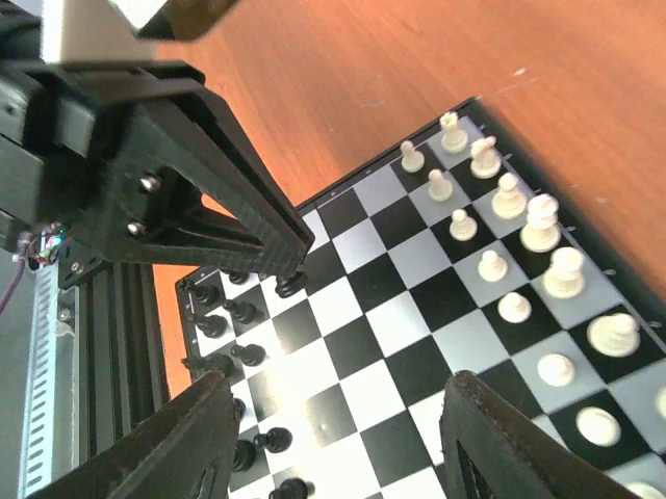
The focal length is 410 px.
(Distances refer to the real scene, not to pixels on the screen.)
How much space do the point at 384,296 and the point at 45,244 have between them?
0.431 meters

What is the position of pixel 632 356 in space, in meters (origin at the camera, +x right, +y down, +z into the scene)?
(0.146, 0.053, 0.197)

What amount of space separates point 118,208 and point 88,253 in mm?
336

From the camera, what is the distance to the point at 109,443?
33.1 cm

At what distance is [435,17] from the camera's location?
0.366 metres

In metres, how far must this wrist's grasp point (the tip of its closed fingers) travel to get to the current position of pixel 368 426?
0.158

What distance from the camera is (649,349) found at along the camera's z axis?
195 mm

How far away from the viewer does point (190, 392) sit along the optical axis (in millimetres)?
75

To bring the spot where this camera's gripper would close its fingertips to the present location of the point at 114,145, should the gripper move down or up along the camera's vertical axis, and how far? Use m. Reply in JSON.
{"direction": "up", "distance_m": 0.069}

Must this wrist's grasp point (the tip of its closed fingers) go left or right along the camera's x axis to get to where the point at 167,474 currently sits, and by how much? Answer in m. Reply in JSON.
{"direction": "left", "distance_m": 0.026}

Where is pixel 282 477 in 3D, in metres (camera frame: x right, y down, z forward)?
(-0.031, 0.139, 0.246)

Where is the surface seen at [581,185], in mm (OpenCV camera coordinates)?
(157, -40, 256)

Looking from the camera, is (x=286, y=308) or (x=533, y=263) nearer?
(x=533, y=263)

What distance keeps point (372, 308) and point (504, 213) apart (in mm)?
100

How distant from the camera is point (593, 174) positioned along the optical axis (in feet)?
0.836

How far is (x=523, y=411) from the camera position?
0.679 feet

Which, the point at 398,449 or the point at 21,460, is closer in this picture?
the point at 398,449

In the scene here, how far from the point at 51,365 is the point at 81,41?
37.6cm

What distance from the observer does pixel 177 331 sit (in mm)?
347

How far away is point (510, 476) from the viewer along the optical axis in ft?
0.197

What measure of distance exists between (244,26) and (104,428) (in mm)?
457

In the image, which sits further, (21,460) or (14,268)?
(14,268)

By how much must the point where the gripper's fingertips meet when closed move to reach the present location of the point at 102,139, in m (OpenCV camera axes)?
(-0.076, -0.069, 0.035)

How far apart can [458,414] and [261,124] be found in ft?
1.223

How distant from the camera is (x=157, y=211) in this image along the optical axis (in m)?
0.159

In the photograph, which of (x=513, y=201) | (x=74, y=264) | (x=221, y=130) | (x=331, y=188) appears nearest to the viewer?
(x=221, y=130)

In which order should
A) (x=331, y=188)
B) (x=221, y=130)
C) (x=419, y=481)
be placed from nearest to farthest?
(x=221, y=130) < (x=419, y=481) < (x=331, y=188)
